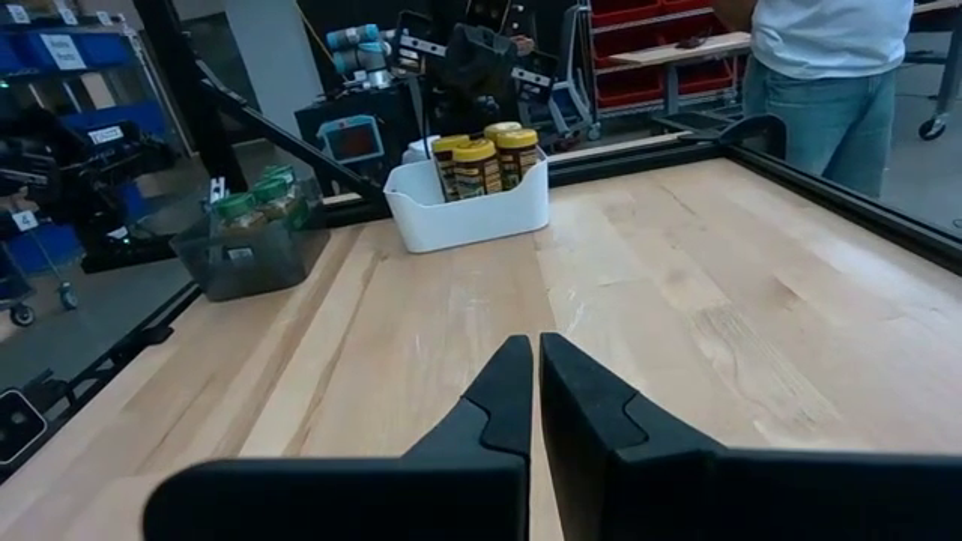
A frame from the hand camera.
Operator: Is the jar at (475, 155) less broad than 10 centimetres?
Robot: Yes.
Operator: In camera-relative terms, what left/right, up/down and forward/back movement carries the white tray at (439, 224) to the position of the jar at (475, 155)? Answer in cm.
Robot: 4.2 right, 7.4 up, 2.6 back
